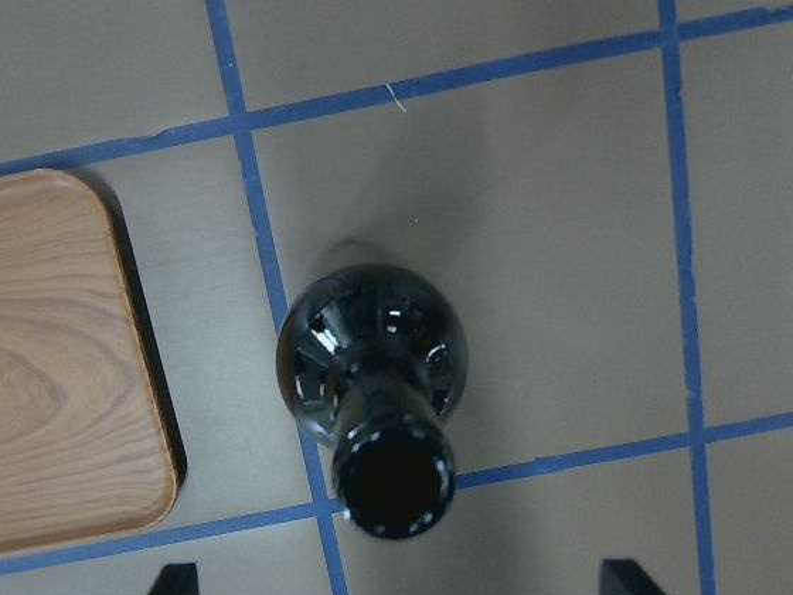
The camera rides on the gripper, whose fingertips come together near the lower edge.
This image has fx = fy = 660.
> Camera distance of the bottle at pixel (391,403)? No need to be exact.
Somewhere near 208 millimetres.
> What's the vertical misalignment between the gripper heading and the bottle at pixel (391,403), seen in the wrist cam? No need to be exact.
33 millimetres up in the wrist view.
